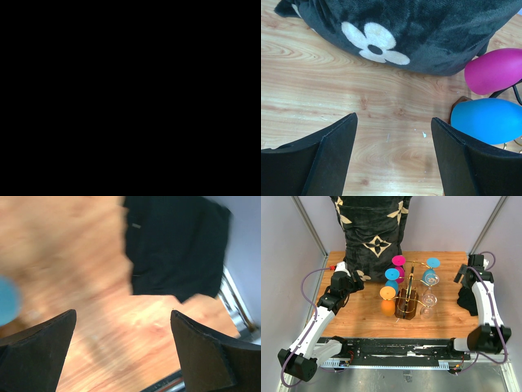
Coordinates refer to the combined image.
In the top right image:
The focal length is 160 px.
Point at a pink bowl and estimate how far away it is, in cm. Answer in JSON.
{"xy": [493, 70], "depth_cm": 28.6}
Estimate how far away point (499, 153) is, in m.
0.07
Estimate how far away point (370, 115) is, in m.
0.37
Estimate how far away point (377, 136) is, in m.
0.36
